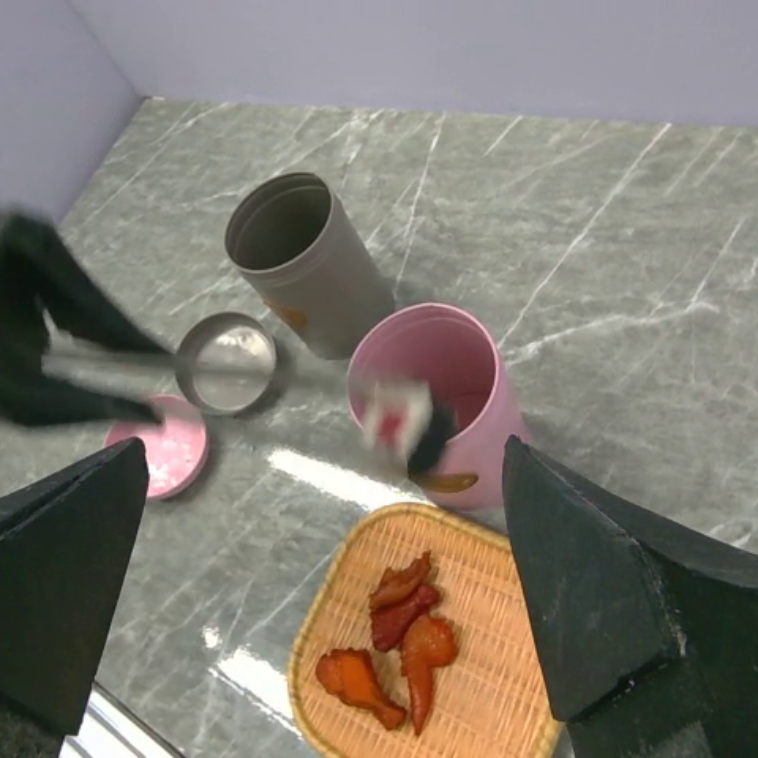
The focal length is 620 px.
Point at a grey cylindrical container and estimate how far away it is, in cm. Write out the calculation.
Location: (308, 291)
Opposite edges: (265, 303), (354, 229)
Apparent size = √((354 − 265)² + (303 − 229)²) = 116 px
Real size ≈ 10.0 cm
Depth = focal length × real size ÷ apparent size = 620 × 10.0 ÷ 116 = 53.4 cm
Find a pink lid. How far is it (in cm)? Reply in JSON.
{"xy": [176, 442], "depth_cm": 65.0}
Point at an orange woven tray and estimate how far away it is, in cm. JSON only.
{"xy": [491, 706], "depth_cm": 43.2}
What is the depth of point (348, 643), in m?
0.49
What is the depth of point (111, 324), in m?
0.33
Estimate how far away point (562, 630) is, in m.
0.11
